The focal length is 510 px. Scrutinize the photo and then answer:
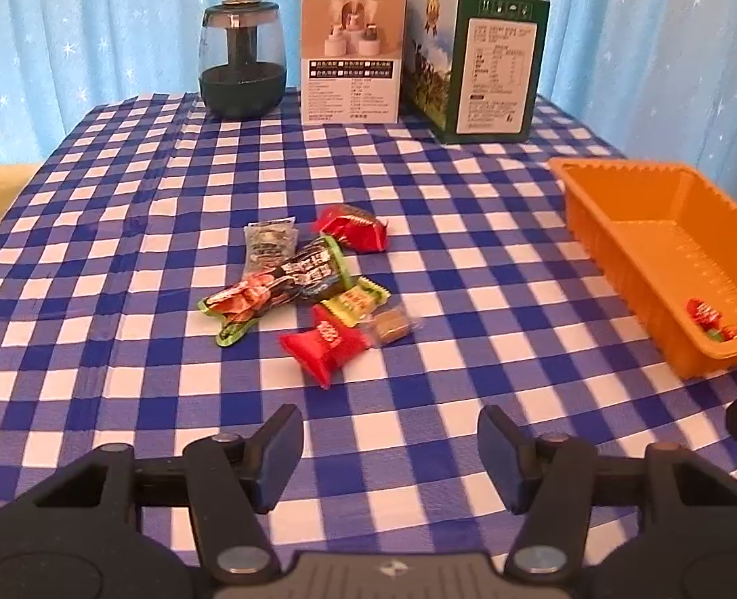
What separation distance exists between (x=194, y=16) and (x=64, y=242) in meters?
0.624

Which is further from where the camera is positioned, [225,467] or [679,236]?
[679,236]

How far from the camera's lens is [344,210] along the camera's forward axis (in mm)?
433

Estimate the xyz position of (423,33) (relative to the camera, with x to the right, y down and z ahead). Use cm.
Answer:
(6.9, -35.2, 60.4)

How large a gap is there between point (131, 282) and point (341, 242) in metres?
0.185

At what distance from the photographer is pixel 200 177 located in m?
0.528

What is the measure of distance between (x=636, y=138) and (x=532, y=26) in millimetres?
535

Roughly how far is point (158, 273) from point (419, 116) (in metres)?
0.435

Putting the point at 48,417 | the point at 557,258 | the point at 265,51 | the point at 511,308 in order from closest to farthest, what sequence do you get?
the point at 48,417 → the point at 511,308 → the point at 557,258 → the point at 265,51

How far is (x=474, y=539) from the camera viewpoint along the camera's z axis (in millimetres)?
251

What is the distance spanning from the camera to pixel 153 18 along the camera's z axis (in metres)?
0.834

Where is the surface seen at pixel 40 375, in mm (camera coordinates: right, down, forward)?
(-242, 56, 314)

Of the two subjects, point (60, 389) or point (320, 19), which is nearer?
point (60, 389)

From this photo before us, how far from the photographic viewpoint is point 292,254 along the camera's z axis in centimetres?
40.5

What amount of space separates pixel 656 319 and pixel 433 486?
217 millimetres

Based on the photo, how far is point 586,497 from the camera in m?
0.073

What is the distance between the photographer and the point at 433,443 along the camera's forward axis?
299 millimetres

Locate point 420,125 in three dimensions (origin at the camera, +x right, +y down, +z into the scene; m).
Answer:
(0.070, -0.236, 0.657)

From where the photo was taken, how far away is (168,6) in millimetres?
817

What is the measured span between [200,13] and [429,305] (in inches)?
30.97

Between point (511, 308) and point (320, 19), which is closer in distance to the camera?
point (511, 308)

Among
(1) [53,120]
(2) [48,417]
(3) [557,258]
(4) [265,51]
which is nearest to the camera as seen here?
(2) [48,417]

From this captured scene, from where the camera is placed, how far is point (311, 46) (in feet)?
1.926
